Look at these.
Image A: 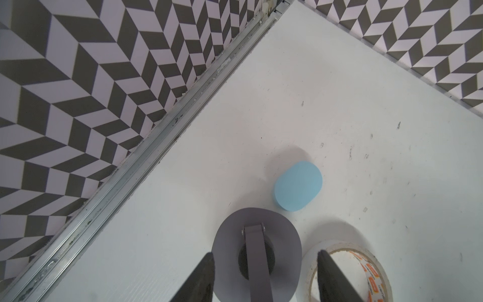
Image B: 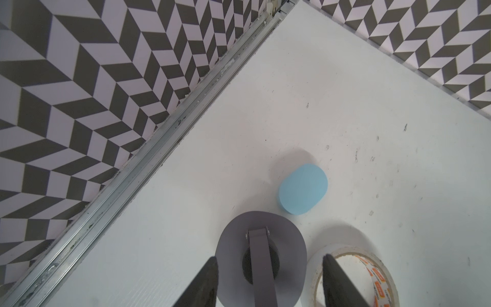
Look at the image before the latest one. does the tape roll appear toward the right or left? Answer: right
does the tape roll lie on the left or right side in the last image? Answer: right
